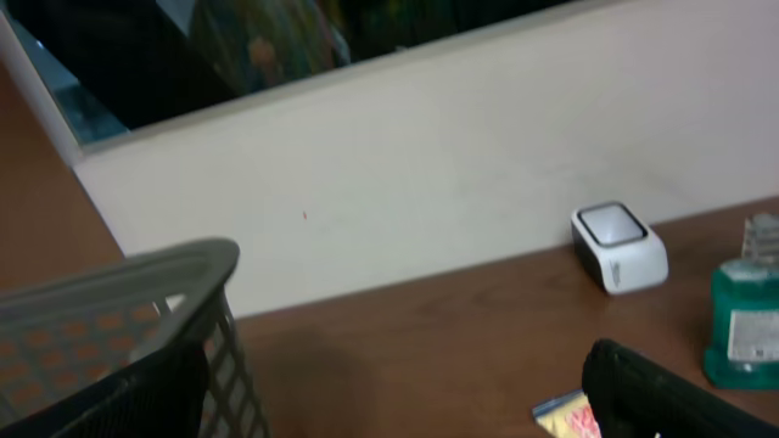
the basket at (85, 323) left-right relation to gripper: Left.
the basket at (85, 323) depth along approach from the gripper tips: 196mm.
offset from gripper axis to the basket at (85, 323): Left: 268mm; down: 160mm.
